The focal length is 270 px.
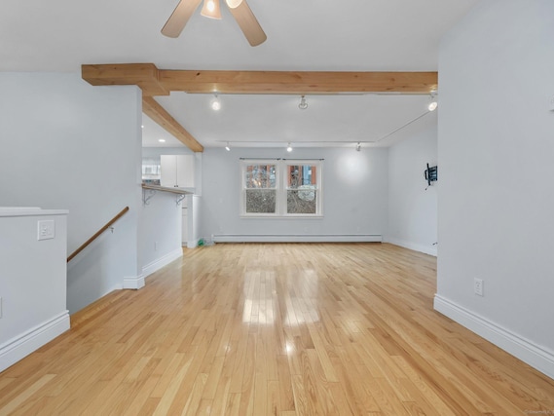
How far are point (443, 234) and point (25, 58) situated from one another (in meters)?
4.44

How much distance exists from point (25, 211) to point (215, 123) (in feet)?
11.8

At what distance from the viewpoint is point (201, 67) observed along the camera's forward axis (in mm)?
2985

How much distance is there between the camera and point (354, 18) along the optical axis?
89.0 inches

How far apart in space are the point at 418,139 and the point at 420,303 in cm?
416

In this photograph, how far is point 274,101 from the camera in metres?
3.92

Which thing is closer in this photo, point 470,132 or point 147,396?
point 147,396

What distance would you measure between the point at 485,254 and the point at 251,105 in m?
3.34

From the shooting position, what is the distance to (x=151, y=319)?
2161 millimetres

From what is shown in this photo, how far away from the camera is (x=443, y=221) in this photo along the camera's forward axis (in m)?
2.46

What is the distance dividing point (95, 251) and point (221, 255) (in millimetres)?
2363

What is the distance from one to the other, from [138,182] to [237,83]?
1.61 m

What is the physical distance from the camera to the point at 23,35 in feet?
7.65

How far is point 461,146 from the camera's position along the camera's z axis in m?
2.22

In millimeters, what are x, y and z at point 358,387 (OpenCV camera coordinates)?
(403, 893, 1375)

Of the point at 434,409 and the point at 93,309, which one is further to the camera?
the point at 93,309

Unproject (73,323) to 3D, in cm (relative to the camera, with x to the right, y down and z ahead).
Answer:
(-158, 90, 202)

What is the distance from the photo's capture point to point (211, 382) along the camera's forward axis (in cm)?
138

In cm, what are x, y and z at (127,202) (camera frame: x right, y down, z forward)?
(-171, -7, 299)

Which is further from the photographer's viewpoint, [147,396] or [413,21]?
[413,21]

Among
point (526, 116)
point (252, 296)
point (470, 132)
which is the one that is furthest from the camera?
point (252, 296)

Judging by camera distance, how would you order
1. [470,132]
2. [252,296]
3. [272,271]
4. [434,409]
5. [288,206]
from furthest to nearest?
[288,206], [272,271], [252,296], [470,132], [434,409]

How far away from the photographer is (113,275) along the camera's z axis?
2.97 m
